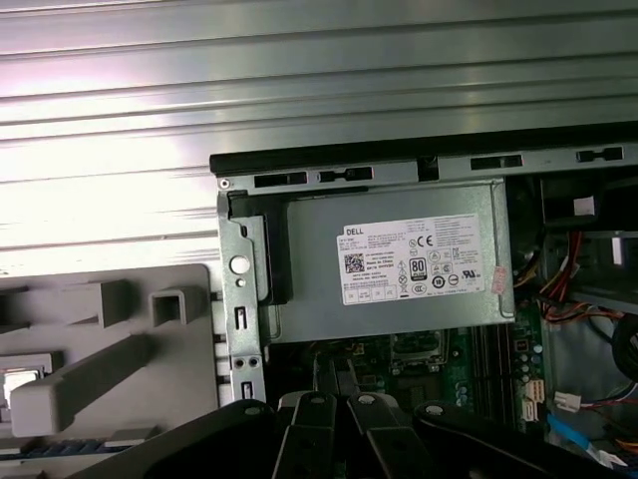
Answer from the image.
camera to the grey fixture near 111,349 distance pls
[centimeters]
The camera is 31.3 centimeters from the grey fixture near 111,349.
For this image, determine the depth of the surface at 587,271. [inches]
It's roughly 14.1 inches from the lens.
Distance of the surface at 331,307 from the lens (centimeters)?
The camera is 21.4 centimeters from the surface at 331,307.
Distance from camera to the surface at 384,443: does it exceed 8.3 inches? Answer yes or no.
No.
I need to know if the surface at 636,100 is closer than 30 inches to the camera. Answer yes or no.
Yes.
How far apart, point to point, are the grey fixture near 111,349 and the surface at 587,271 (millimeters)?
My estimate is 419 millimeters.
